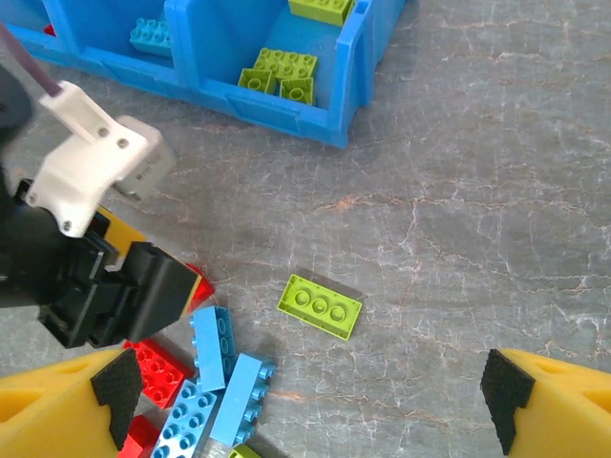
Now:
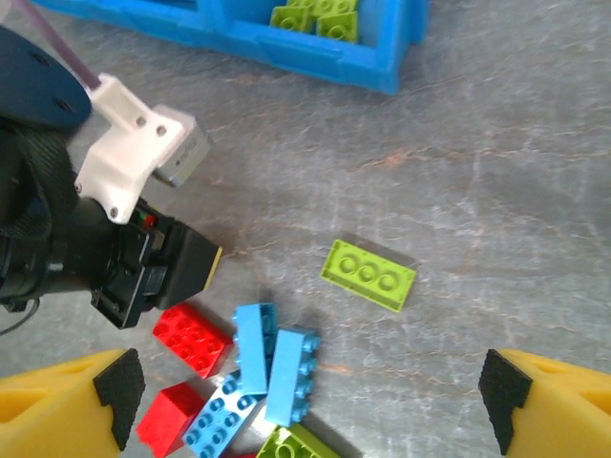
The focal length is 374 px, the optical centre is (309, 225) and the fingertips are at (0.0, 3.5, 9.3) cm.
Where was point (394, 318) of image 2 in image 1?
[344, 346]
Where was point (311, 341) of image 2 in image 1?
[267, 368]
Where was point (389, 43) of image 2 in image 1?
[340, 106]
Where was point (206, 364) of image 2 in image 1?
[165, 395]
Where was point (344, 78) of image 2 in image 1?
[301, 133]
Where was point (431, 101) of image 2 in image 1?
[376, 155]
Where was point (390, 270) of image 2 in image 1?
[340, 302]
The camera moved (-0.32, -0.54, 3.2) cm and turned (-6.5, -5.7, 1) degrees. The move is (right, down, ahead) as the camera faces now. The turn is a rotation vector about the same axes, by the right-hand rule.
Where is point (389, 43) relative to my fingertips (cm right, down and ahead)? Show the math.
Match in image 1: (340, 106)
Lens distortion: small, but the parallax is too slight for a reliable depth
Depth by eye ≈ 24.0 cm
Right of the camera = (x - centre x) * depth / focal length = (389 - 309) * 24.0 / 374 = 5.1 cm
Down from the camera = (y - centre y) * depth / focal length = (43 - 225) * 24.0 / 374 = -11.7 cm
From the fingertips = (right, down, depth) - fingertips = (5.1, -11.7, 24.0) - (0.0, 3.5, 9.3) = (5.1, -15.2, 14.7) cm
If I closed now, would that point be between the fingertips? no
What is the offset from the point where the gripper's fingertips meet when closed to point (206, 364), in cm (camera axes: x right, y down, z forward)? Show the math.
Match in image 1: (165, 395)
Lens distortion: small
Without the rotation = (165, 395) rotated by (6.5, 5.7, -1) degrees = (214, 344)
Parallax in y = 344 - 364 = -20 px
Pixels from centre = 344 - 225 = 119 px
Depth = (focal length * move down - pixels from centre * move ahead) / parallax = (374 * (-0.54) - 119 * 3.2) / (-20) = (-201.96 - 380.8) / (-20) = -582.76 / (-20) = 29.1 cm
Right of the camera = (x - centre x) * depth / focal length = (206 - 309) * 29.1 / 374 = -8.0 cm
Down from the camera = (y - centre y) * depth / focal length = (364 - 225) * 29.1 / 374 = 10.8 cm
From the fingertips = (right, down, depth) - fingertips = (-8.0, 10.8, 29.1) - (0.0, 3.5, 9.3) = (-8.0, 7.3, 19.8) cm
If I closed now, would that point be between the fingertips? no
